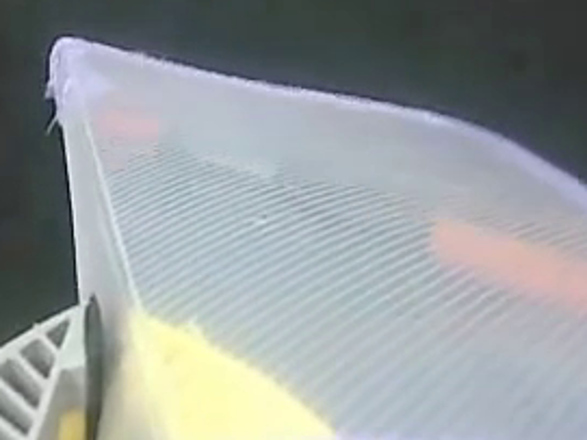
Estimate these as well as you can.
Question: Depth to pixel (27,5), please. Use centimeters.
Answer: About 26.9 centimeters from the camera.

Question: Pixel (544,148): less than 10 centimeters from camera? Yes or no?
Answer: No

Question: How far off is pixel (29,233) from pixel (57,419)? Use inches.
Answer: I get 5.9 inches.

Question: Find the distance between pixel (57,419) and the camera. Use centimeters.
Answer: The depth is 11.1 centimeters.

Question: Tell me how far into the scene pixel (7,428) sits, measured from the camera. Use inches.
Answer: Depth: 4.1 inches.

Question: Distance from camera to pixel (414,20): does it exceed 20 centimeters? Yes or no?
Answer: Yes

